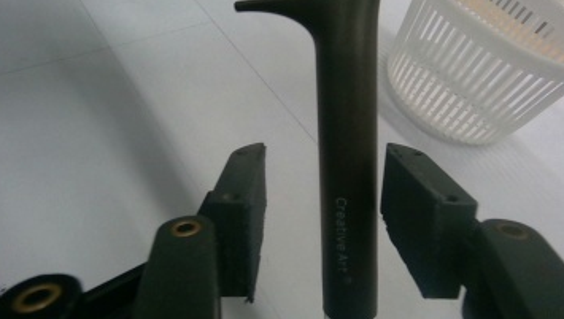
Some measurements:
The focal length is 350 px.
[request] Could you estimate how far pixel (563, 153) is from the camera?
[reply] Approximately 29.8 cm
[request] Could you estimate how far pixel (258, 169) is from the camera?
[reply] Approximately 9.3 cm
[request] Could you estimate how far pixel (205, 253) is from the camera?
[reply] Approximately 6.4 cm
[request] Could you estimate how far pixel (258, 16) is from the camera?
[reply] Approximately 33.2 cm
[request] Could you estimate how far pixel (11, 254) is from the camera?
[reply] Approximately 18.5 cm
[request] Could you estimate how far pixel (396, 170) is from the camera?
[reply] Approximately 9.1 cm
